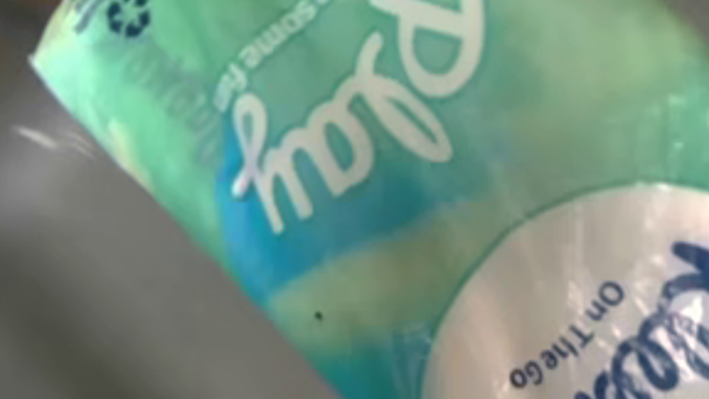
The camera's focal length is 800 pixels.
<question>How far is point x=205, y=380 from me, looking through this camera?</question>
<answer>0.167 meters</answer>
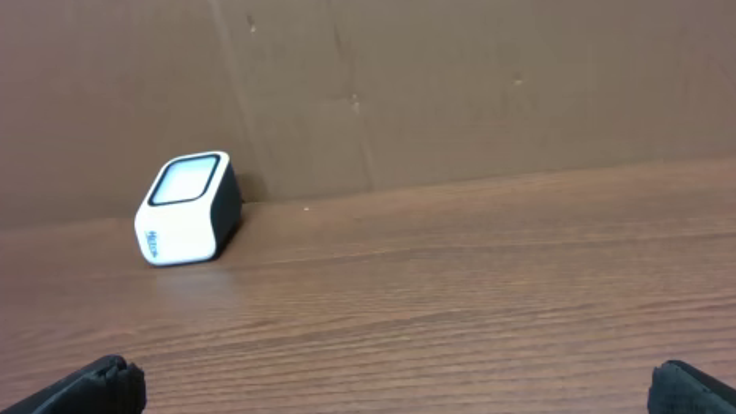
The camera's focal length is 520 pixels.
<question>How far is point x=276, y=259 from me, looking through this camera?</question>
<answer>0.552 meters</answer>
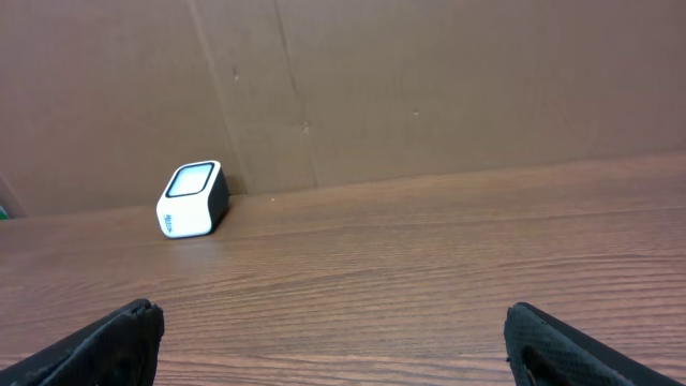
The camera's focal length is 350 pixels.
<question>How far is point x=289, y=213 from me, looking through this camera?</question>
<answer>0.585 meters</answer>
